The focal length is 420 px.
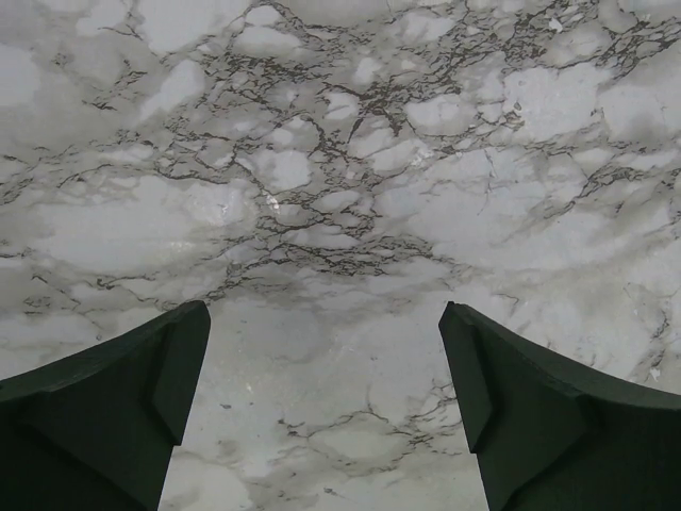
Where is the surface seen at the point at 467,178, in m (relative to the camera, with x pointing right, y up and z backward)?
(0.071, 0.047, -0.240)

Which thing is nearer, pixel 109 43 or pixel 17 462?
pixel 17 462

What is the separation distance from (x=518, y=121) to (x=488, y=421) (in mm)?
190

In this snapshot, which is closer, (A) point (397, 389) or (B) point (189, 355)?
(B) point (189, 355)

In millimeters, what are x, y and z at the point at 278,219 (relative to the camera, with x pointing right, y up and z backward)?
(-37, 23, -232)

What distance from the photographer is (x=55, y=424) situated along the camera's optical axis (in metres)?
0.072

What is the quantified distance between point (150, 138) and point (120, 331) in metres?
0.107

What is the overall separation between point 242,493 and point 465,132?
0.250 meters

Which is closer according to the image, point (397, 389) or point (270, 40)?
point (270, 40)

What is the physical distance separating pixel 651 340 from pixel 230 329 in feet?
0.860

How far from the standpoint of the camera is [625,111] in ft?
0.802

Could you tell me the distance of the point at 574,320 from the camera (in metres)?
0.256

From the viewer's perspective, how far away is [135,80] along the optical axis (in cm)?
21.7

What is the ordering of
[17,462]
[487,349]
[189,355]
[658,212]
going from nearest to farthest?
[17,462] → [487,349] → [189,355] → [658,212]

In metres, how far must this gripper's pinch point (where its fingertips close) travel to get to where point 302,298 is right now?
0.091

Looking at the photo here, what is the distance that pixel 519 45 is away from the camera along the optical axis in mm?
234

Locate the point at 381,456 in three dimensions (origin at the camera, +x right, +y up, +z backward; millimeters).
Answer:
(23, -120, -254)

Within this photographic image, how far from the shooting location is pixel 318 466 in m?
0.251

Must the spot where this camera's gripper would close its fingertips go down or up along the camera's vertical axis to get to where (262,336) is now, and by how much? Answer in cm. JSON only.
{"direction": "down", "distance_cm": 2.5}

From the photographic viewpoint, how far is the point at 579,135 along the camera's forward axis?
0.243 metres

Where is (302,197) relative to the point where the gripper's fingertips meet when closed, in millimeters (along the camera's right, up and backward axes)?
(-16, 54, -83)

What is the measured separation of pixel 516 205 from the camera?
0.244m

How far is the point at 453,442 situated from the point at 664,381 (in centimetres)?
14.4

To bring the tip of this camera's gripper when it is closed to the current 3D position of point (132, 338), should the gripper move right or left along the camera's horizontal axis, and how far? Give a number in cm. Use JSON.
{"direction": "left", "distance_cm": 4.7}

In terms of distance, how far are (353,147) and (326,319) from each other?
99 mm

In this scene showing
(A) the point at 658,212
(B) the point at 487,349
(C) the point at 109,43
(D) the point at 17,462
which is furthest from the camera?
(A) the point at 658,212

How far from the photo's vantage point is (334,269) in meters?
0.238
